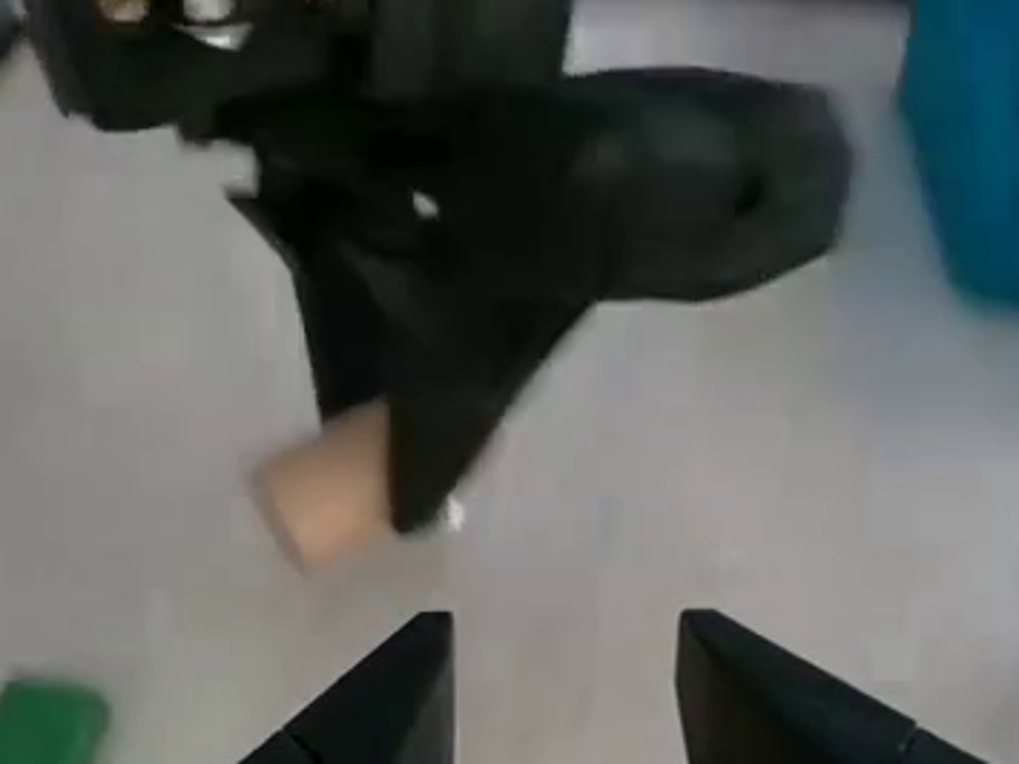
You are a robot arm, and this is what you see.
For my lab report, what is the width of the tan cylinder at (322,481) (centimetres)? 3.2
